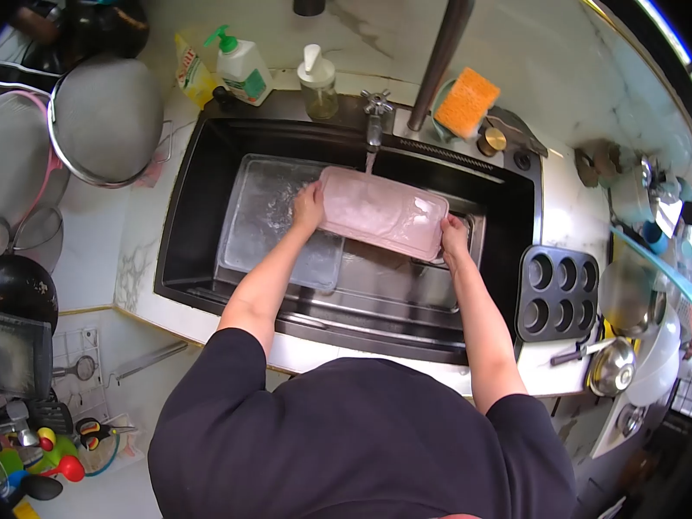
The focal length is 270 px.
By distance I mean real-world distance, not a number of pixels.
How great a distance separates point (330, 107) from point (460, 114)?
0.790 feet

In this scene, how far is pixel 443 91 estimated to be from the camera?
359 mm

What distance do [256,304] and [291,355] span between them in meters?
0.118

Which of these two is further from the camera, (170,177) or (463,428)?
(170,177)

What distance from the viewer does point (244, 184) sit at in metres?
0.650

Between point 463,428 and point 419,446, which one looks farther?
point 463,428

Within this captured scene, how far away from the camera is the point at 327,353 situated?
41.9 centimetres

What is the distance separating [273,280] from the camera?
391 mm

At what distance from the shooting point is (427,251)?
549 mm

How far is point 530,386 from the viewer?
1.409 ft

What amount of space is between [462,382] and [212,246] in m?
0.665

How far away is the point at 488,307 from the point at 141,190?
2.438 ft

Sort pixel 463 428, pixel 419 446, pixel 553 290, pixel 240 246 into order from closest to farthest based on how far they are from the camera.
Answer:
pixel 419 446 < pixel 463 428 < pixel 553 290 < pixel 240 246

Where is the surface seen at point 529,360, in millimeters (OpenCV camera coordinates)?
(384, 207, 425)

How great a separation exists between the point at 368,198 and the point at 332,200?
79mm

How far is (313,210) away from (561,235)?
21.59 inches

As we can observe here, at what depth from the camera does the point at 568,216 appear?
0.439m

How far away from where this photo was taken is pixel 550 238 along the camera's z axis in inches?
17.10

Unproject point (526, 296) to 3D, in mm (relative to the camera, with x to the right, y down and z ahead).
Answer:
(329, 66, 398)

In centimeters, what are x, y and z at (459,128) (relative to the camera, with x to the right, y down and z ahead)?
(18.7, -21.3, 36.6)

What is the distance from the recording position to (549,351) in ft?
1.388

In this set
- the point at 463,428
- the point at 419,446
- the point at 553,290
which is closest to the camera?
the point at 419,446
